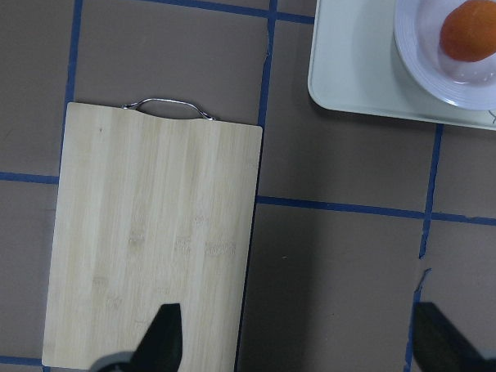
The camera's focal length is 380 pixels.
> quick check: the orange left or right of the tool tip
Right
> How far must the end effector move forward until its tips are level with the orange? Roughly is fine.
12 inches
